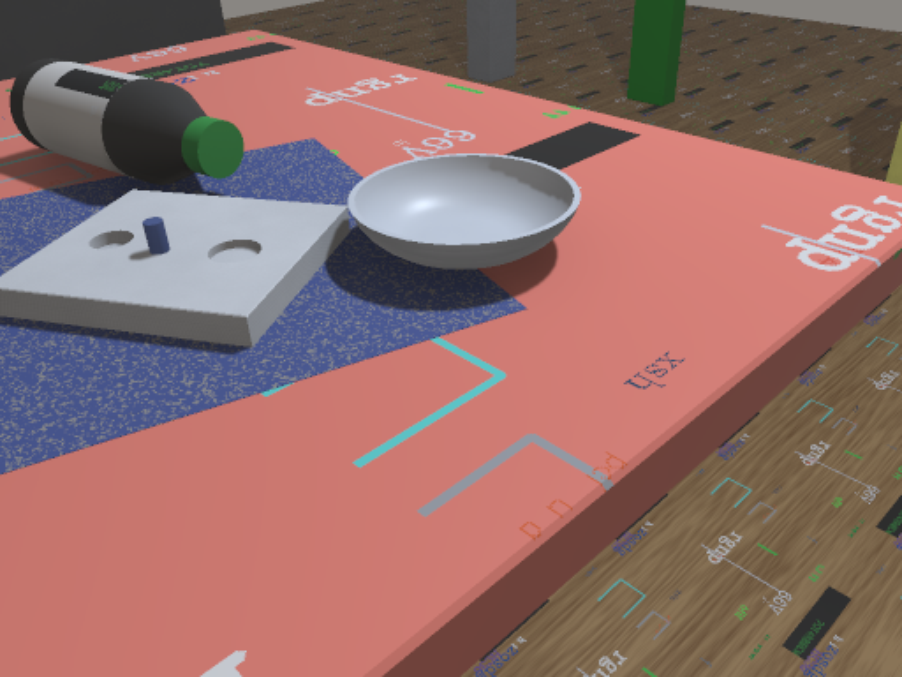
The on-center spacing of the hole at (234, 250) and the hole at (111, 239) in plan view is 6 cm.
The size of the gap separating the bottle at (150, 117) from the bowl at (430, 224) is 9 cm.
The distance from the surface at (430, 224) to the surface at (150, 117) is 16 cm.
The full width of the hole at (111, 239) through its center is 2 cm.
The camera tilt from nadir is 57°.
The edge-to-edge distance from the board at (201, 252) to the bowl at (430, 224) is 1 cm.
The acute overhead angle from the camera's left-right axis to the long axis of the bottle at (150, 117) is 36°.
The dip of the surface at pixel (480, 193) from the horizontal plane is 39°.
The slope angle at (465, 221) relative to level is 0°.
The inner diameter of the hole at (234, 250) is 2 cm.
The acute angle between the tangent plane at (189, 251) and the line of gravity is 90°.
